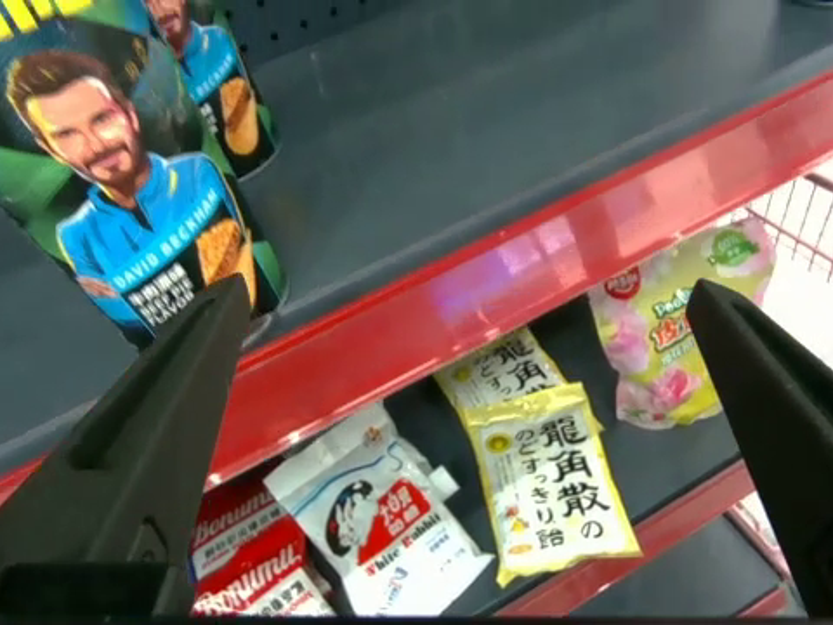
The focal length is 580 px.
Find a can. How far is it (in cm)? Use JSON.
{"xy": [39, 80], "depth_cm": 14.3}
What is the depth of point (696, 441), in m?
0.590
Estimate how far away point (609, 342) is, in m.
0.533
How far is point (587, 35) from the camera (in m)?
0.331
